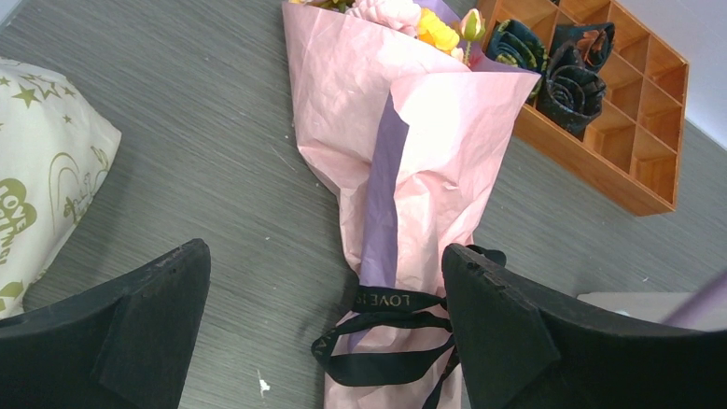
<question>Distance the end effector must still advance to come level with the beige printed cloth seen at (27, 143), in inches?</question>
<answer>4.2 in.</answer>
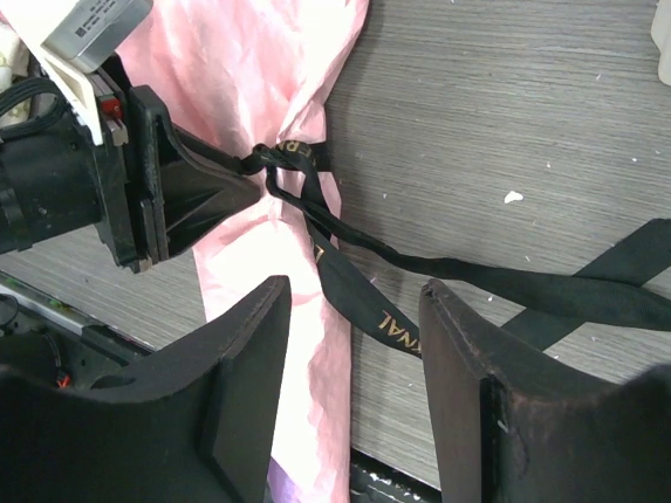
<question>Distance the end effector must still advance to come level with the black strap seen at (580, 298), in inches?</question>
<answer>2.8 in.</answer>
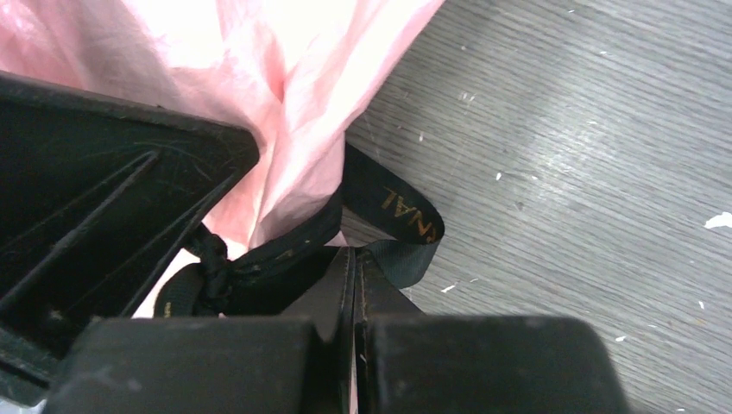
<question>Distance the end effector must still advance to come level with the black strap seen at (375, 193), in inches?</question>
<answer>1.1 in.</answer>
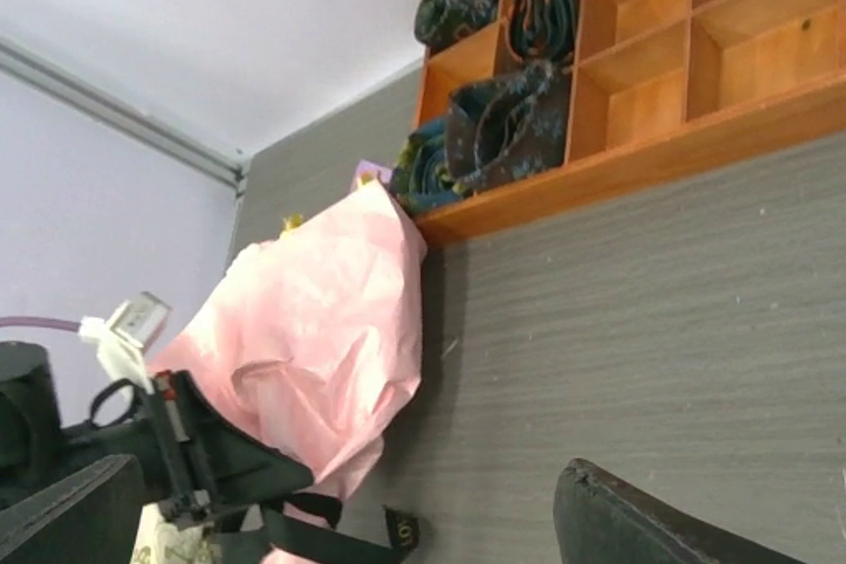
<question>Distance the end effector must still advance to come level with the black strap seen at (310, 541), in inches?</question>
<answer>5.7 in.</answer>
